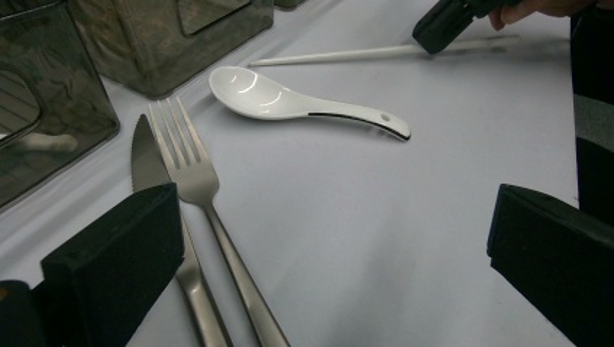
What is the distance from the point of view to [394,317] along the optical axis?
13.7 centimetres

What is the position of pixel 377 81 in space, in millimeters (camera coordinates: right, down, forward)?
(56, -74, 252)

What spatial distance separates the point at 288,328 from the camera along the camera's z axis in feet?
0.429

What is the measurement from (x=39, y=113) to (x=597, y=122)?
5.397 ft

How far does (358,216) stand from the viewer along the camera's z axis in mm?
169

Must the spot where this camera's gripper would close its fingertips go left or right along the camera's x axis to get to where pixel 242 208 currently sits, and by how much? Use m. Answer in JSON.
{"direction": "left", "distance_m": 0.044}

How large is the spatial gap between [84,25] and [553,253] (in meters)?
0.258

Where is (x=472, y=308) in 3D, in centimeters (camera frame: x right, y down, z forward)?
(7.5, 6.1, 14.2)

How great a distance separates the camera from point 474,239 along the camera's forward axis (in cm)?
16.5

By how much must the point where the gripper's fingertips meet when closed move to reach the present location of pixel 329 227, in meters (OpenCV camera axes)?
(0.002, 0.021, 0.050)

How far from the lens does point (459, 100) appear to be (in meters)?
0.244

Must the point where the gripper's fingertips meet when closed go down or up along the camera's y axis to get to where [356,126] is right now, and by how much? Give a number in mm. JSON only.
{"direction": "up", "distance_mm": 40}

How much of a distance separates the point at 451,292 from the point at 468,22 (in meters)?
0.212

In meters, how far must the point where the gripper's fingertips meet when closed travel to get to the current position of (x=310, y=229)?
0.053

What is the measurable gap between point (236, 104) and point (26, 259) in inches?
5.19

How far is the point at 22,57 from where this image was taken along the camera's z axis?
0.449 feet

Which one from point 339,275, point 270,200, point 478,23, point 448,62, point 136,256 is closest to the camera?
point 136,256

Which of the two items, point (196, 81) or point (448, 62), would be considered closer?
point (196, 81)

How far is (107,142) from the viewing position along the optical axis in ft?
0.620

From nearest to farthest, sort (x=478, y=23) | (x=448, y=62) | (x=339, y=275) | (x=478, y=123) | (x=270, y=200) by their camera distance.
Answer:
1. (x=339, y=275)
2. (x=270, y=200)
3. (x=478, y=123)
4. (x=448, y=62)
5. (x=478, y=23)

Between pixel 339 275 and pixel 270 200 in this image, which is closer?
pixel 339 275

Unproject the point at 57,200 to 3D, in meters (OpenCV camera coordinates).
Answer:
(-0.129, 0.014, 0.161)

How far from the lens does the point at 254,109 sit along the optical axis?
207mm

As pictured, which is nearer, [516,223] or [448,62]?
[516,223]

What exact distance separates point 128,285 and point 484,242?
0.541ft

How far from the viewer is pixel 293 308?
0.136 metres

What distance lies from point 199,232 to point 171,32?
0.133m
